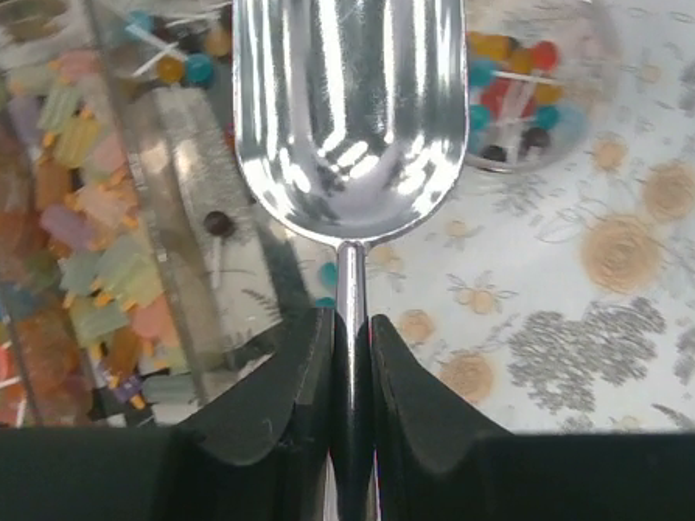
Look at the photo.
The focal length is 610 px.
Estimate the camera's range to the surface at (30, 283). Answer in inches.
12.8 in.
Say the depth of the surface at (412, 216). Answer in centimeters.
13.1 cm.
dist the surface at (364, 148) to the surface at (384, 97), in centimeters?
1.1 cm.
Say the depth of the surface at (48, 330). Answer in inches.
12.9 in.
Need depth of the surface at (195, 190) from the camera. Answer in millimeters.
337 mm.
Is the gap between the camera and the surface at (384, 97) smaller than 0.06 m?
No.
